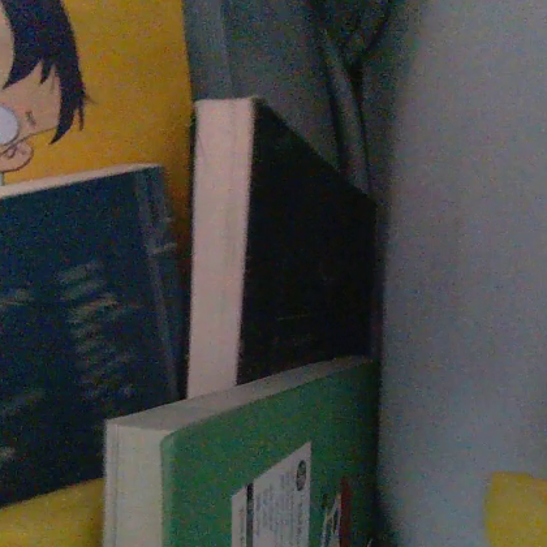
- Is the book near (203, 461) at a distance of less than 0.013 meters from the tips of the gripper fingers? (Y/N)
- N.
